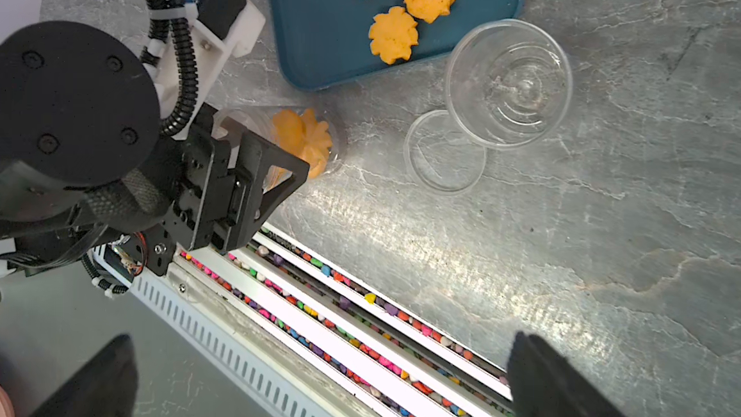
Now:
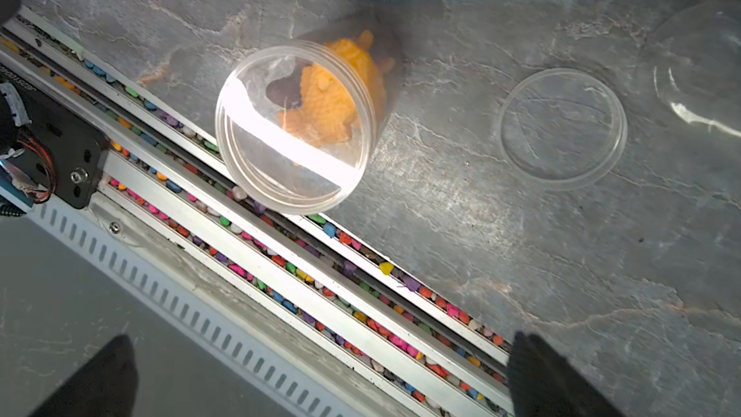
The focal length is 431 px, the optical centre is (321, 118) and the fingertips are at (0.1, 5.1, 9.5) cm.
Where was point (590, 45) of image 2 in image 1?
[451, 92]
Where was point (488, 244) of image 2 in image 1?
[427, 254]
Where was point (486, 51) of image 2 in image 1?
[391, 110]
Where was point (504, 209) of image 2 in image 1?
[430, 222]
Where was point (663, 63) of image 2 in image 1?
[500, 93]
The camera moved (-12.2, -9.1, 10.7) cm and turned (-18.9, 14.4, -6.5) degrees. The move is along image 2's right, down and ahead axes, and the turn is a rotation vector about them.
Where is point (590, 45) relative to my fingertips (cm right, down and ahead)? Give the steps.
Match in image 1: (451, 92)
Lens distortion: small
With the camera's turn undone = (451, 92) rotated by (18.9, -14.4, 6.5) degrees = (354, -45)
Parallax in x = 354 - 590 = -236 px
Pixels from centre = 354 - 321 = 33 px
Depth = (focal length × move right - pixels from centre × move ahead) / parallax = (431 × (-12.2) - 33 × 10.7) / (-236) = (-5258.2 - 353.1) / (-236) = -5611.3 / (-236) = 23.8 cm
Right of the camera ≈ 14.8 cm
Down from the camera ≈ -3.8 cm
From the fingertips = (right, down, depth) - fingertips = (14.8, -3.8, 23.8) - (0.1, 5.1, 9.5) = (14.7, -8.9, 14.3) cm
Would closing now pinch that exact spot? no
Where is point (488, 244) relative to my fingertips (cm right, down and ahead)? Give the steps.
Match in image 1: (427, 254)
Lens distortion: small
With the camera's turn undone = (427, 254) rotated by (18.9, -14.4, 6.5) degrees = (307, 110)
Parallax in x = 307 - 488 = -181 px
Pixels from centre = 307 - 321 = -14 px
Depth = (focal length × move right - pixels from centre × move ahead) / parallax = (431 × (-12.2) - (-14) × 10.7) / (-181) = (-5258.2 - (-149.8)) / (-181) = -5108.4 / (-181) = 28.2 cm
Right of the camera ≈ 10.9 cm
Down from the camera ≈ 7.7 cm
From the fingertips = (right, down, depth) - fingertips = (10.9, 7.7, 28.2) - (0.1, 5.1, 9.5) = (10.8, 2.6, 18.7) cm
Would closing now pinch that exact spot? no
